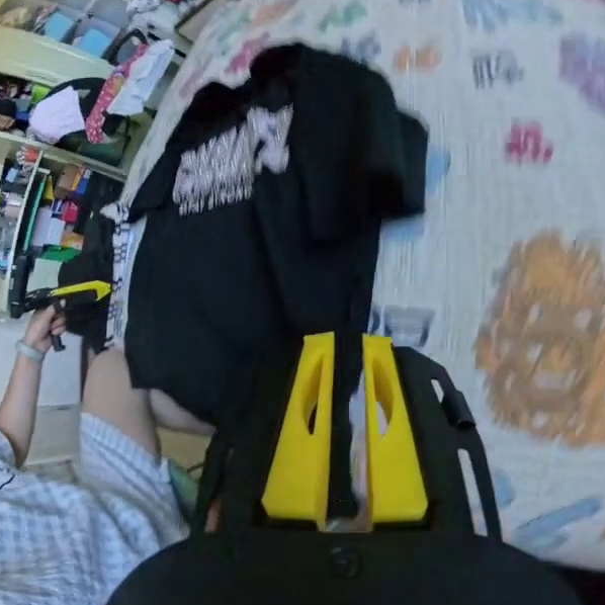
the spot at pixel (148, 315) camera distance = 21.2 in
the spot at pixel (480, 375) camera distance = 7.7 in
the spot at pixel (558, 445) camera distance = 5.6 in
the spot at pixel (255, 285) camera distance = 14.4 in
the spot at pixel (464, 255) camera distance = 8.6 in
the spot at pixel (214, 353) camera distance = 15.9 in
